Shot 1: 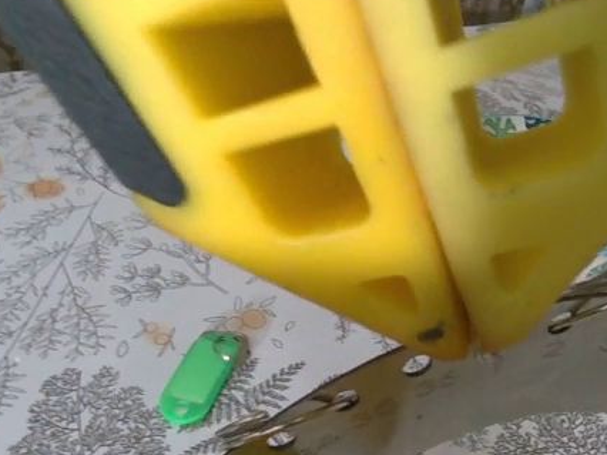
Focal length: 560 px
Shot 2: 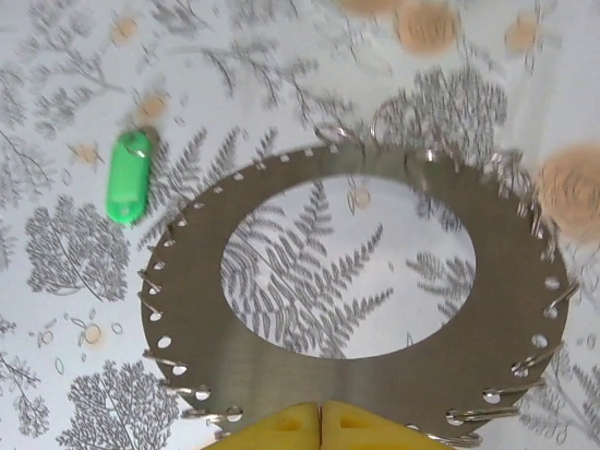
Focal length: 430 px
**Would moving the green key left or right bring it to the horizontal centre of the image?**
right

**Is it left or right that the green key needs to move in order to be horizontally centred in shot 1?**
right

